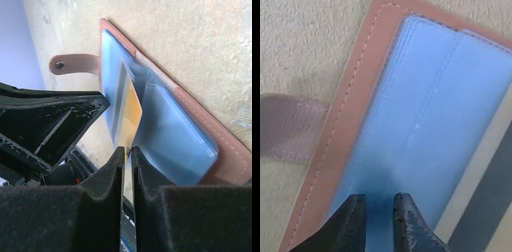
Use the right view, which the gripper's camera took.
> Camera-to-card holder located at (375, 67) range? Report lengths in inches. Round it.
6 in
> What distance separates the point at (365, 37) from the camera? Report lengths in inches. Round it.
6 in
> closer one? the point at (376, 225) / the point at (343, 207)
The point at (343, 207)
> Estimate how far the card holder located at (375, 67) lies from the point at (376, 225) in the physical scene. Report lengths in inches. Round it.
2 in
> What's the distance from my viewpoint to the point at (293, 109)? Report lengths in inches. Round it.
6 in
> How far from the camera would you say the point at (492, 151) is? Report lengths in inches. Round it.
6 in
